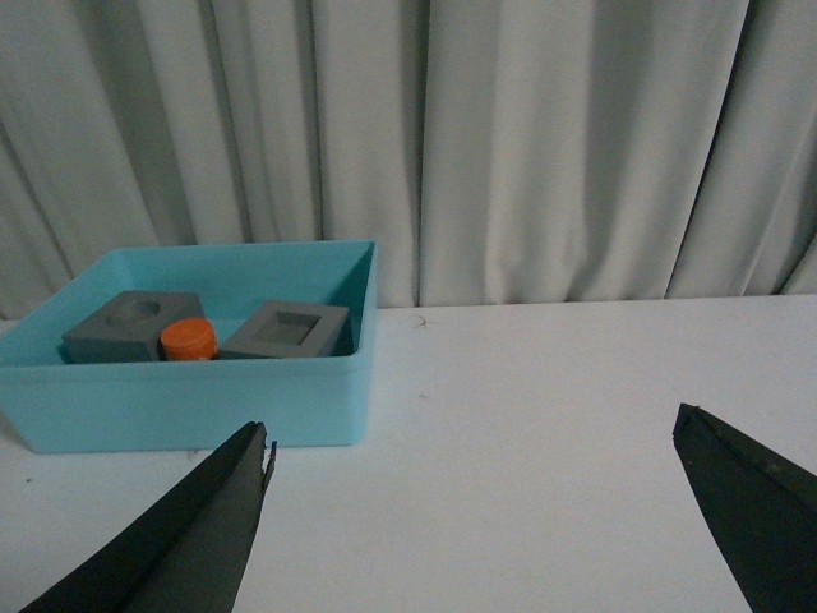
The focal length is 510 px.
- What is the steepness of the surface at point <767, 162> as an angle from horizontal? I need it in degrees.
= 83
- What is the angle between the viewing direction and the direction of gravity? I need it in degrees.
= 59
